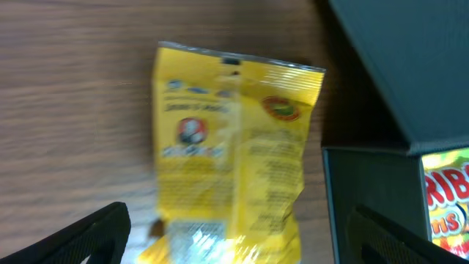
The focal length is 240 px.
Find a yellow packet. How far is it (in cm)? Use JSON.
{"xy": [235, 99], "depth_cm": 15.2}
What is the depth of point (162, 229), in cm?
16.6
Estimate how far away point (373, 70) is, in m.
0.121
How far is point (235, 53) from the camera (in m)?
0.166
